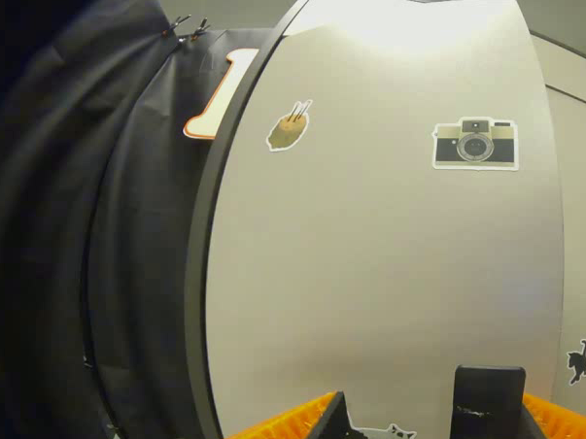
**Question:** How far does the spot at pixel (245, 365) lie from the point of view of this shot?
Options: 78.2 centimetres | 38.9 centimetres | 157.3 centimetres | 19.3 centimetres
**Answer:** 19.3 centimetres

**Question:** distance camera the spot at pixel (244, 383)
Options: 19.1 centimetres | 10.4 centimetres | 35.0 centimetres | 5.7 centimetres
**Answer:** 19.1 centimetres

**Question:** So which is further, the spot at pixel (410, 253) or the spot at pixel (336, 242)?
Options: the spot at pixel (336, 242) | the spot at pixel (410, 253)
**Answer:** the spot at pixel (336, 242)

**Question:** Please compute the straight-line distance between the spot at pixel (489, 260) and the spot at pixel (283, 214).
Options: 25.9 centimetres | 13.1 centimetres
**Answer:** 13.1 centimetres

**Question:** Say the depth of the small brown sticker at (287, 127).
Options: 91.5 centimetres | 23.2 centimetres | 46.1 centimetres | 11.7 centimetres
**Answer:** 23.2 centimetres

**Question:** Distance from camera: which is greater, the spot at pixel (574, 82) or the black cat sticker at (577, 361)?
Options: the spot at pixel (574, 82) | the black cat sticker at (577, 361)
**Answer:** the spot at pixel (574, 82)

